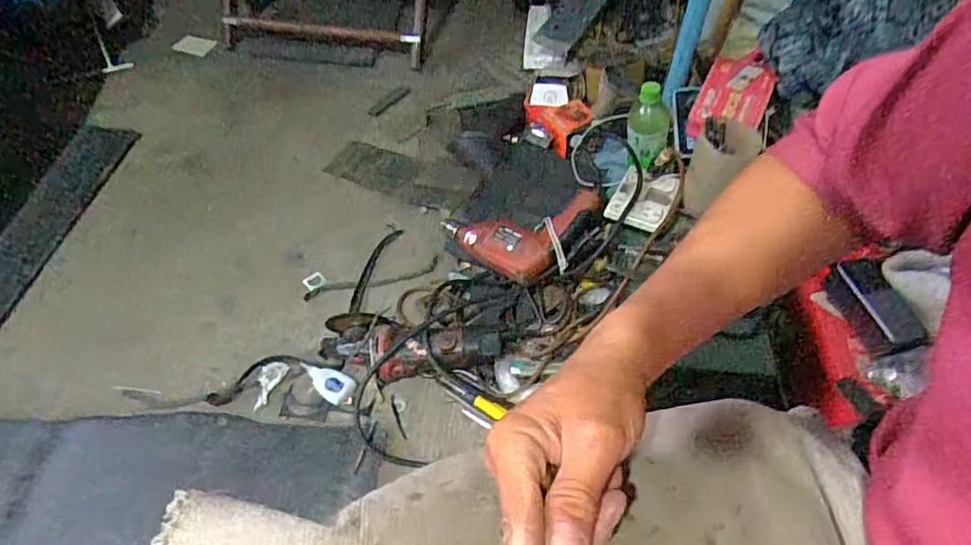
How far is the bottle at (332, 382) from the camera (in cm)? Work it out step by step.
Edge pixels: (300, 365), (356, 385)
Real span ≈ 8.9 cm
Span in the image = sqrt((356 - 300)^2 + (385 - 365)^2) = 59 px
Focal length ≈ 570 px
Depth = focal length * real span / span in the image = 570 * 8.9 / 59 = 86.0 cm
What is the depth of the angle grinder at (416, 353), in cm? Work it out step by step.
Edge pixels: (321, 341), (494, 359)
Real span ≈ 26.4 cm
Span in the image = sqrt((494 - 321)^2 + (359 - 341)^2) = 174 px
Depth = focal length * real span / span in the image = 570 * 26.4 / 174 = 86.5 cm
